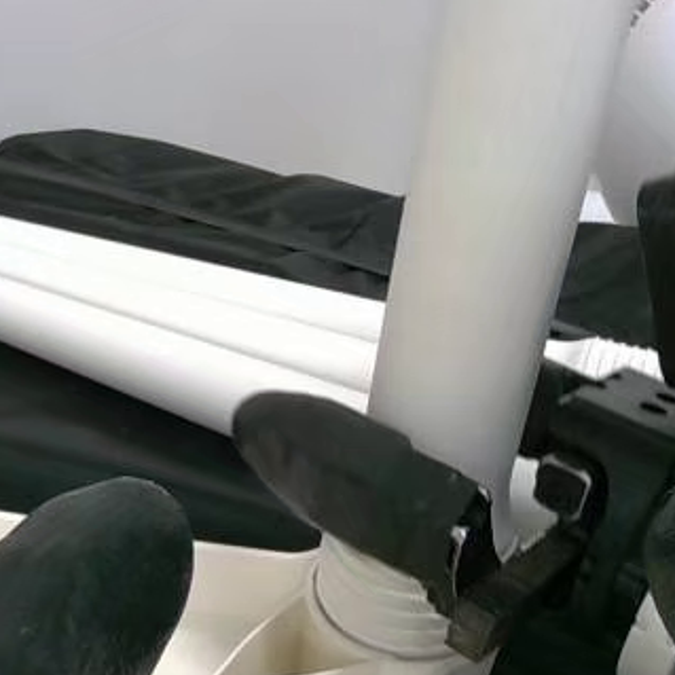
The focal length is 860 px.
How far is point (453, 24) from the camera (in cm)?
14.9
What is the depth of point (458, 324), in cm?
16.9
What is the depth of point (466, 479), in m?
0.17
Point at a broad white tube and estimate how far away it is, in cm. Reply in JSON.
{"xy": [189, 377], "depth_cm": 32.6}
